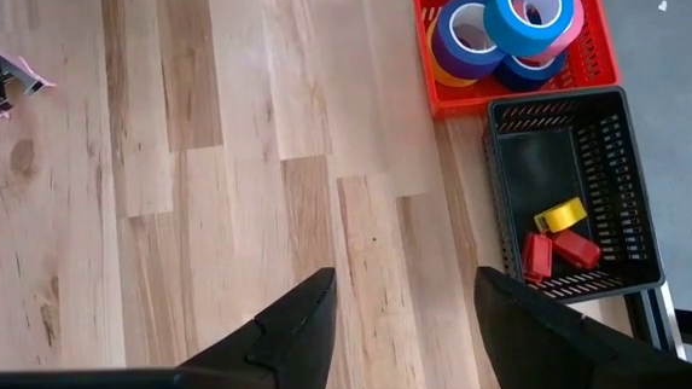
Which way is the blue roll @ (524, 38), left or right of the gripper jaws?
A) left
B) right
B
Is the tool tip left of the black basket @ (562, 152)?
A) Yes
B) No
A
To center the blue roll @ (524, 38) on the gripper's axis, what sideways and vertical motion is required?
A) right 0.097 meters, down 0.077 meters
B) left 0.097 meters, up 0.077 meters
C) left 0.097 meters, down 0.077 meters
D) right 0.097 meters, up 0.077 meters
D
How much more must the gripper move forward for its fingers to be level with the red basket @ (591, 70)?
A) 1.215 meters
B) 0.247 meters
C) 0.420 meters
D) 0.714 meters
B
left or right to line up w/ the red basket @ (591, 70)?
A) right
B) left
A
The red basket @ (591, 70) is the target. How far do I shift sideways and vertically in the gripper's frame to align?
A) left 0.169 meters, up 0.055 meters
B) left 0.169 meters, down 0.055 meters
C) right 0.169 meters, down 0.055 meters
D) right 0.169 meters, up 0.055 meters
D
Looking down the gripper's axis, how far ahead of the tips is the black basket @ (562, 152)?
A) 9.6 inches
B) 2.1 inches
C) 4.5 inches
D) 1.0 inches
A
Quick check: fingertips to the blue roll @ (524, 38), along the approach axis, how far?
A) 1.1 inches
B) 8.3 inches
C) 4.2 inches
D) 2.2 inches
B
